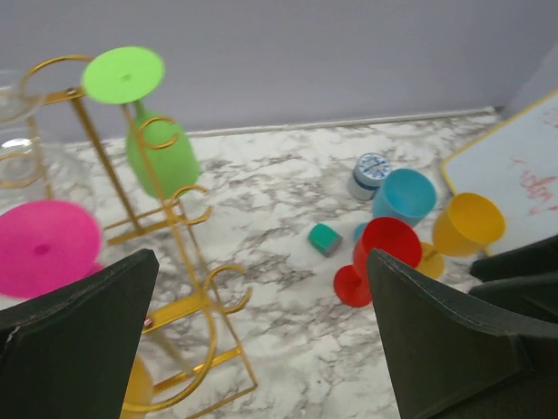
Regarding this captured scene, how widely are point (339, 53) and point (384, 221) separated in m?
0.347

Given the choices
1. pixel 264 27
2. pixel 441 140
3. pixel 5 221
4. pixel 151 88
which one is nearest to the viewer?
pixel 5 221

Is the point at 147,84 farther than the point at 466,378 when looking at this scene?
Yes

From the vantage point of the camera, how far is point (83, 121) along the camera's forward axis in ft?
1.145

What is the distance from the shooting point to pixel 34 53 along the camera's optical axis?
541mm

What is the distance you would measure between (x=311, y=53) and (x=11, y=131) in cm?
50.0

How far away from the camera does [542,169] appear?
1.992 ft

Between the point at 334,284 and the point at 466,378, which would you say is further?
the point at 334,284

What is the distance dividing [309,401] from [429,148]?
579mm

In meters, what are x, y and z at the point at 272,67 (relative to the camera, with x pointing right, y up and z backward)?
(-0.012, 0.260, -0.652)

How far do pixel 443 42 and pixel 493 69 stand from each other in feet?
0.590

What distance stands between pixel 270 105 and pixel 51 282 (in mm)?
585

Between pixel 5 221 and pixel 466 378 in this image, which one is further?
pixel 5 221

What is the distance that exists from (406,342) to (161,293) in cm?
52.9

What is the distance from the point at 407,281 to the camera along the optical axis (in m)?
0.105

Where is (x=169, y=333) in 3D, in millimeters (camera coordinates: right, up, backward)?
(-169, -191, -544)

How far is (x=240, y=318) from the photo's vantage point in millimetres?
566

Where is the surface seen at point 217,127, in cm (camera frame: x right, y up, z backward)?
(-13.1, 17.4, -75.5)

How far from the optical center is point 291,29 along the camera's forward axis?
595mm

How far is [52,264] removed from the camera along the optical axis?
236 millimetres

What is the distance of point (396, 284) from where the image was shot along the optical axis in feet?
0.378

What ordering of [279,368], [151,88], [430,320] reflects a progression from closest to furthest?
[430,320] → [151,88] → [279,368]

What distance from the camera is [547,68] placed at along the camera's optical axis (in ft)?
2.569
